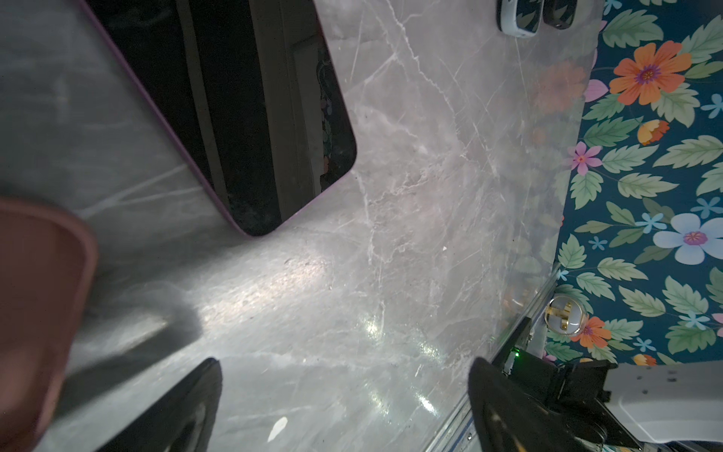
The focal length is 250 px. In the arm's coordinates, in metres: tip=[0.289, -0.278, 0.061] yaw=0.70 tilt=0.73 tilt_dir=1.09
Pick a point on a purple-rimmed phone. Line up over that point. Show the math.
Purple-rimmed phone: pixel (234, 117)
Spot straight below the gripper: (283, 315)
Gap right in the image ≈ -0.020 m
Gap up in the image ≈ 0.088 m
Image right, in the arm's axes = (cos(yaw), sin(yaw)) = (cos(0.70), sin(0.70)) = (0.765, 0.644)
Image up, in the arm's axes = (-sin(yaw), cos(yaw)) = (-0.644, 0.765)
Move = gap right × image right + gap up × image up = -0.020 × (0.765, 0.644) + 0.088 × (-0.644, 0.765) = (-0.072, 0.054) m
Goal = tip + move = (0.289, -0.278) + (-0.072, 0.054) = (0.217, -0.224) m
Length of the move = √((-0.072)² + 0.054²) = 0.090 m
Lined up before the move (within 0.02 m)? 0.090 ≥ 0.02, so no
